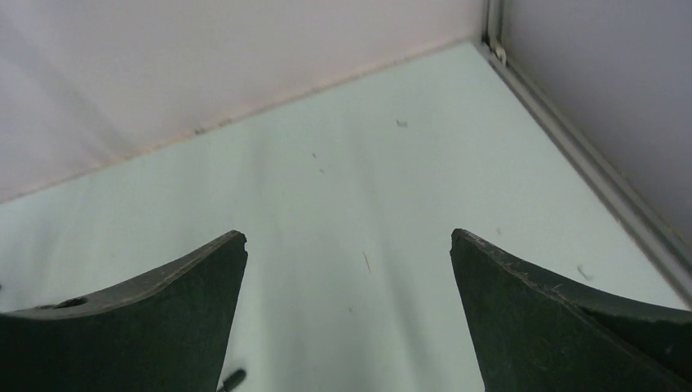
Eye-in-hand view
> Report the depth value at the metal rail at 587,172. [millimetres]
I'd say 379 millimetres.
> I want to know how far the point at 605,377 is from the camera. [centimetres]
Looks like 6.2 centimetres.
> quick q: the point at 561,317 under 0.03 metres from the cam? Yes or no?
no
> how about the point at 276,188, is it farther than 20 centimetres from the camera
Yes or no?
yes
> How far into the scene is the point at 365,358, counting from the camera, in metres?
0.321 metres from the camera.
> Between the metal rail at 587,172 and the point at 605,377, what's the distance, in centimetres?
38.7 centimetres
